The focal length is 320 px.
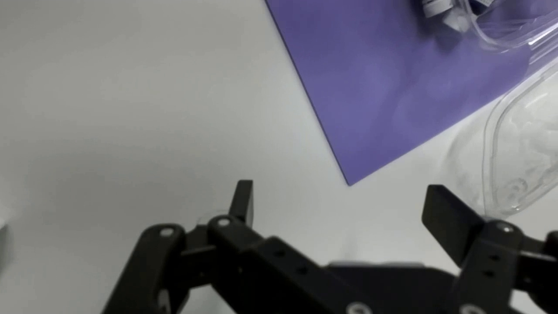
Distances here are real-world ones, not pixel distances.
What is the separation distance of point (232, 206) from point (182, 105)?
4.77 inches

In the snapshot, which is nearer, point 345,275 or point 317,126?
point 345,275

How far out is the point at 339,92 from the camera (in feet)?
0.830

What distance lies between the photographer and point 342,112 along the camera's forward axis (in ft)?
0.841

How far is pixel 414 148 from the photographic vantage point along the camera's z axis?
28.0cm

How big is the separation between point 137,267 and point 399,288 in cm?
7.4

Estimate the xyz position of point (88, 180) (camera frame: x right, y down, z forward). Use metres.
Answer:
(-0.129, 0.015, 0.216)

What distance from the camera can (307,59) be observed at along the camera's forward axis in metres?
0.241

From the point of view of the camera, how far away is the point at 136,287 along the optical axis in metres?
0.084

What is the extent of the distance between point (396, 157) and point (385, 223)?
0.197ft

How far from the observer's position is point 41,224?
213mm

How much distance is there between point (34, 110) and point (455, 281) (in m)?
0.240

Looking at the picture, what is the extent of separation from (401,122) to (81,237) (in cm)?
26.0

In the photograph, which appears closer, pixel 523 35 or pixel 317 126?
pixel 317 126

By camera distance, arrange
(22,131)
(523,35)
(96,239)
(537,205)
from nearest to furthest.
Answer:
(22,131), (96,239), (523,35), (537,205)

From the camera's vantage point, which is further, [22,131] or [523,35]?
[523,35]

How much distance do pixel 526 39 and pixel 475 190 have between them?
0.473 ft

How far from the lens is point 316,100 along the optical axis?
0.248m

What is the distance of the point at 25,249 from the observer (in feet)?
0.698

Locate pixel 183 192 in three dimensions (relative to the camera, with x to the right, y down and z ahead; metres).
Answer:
(-0.071, 0.025, 0.234)

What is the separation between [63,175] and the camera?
8.33 inches

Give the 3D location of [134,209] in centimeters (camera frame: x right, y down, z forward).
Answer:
(-10.4, 3.6, 22.7)

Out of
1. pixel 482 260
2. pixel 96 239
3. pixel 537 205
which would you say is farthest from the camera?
pixel 537 205
